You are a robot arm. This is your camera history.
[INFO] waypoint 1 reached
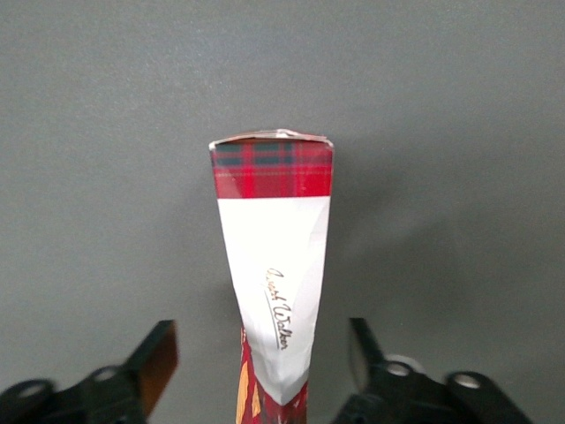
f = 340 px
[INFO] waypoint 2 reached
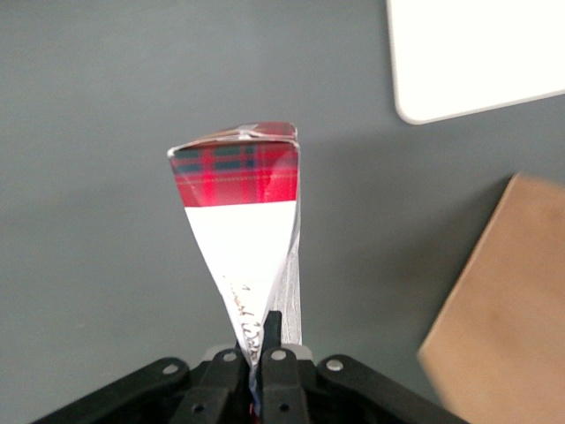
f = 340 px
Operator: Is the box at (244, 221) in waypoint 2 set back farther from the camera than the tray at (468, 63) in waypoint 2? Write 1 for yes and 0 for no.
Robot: 0
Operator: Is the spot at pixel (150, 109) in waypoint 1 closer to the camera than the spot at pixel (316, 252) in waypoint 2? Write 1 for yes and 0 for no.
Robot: 1
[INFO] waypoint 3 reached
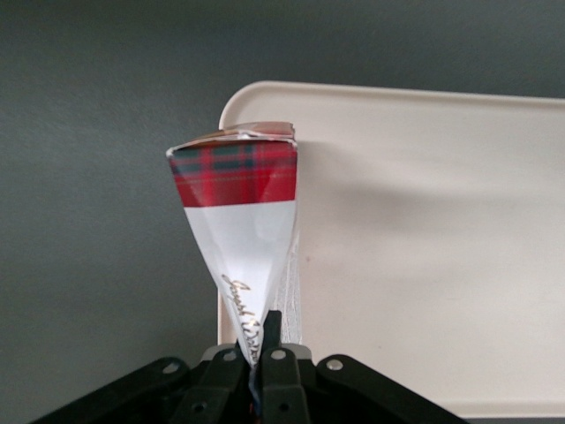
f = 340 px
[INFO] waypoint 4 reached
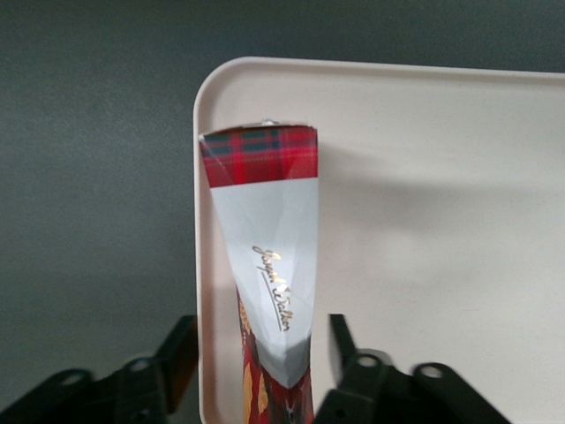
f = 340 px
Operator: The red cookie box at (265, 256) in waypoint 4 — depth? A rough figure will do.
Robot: 12 centimetres
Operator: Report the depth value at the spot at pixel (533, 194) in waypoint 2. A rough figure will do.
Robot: 47 centimetres
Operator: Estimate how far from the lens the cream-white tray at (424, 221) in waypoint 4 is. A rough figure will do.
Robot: 23 centimetres
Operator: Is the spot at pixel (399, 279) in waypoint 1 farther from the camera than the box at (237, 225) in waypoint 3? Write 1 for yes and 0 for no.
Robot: 1
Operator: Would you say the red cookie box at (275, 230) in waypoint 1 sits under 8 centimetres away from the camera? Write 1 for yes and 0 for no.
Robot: 0
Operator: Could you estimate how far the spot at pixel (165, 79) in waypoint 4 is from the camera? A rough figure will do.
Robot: 21 centimetres
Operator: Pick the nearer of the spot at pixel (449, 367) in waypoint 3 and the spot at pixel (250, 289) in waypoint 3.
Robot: The spot at pixel (250, 289) in waypoint 3
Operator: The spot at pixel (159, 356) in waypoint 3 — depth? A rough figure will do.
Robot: 28 centimetres
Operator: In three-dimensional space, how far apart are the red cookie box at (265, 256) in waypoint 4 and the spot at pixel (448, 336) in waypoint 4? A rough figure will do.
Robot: 20 centimetres
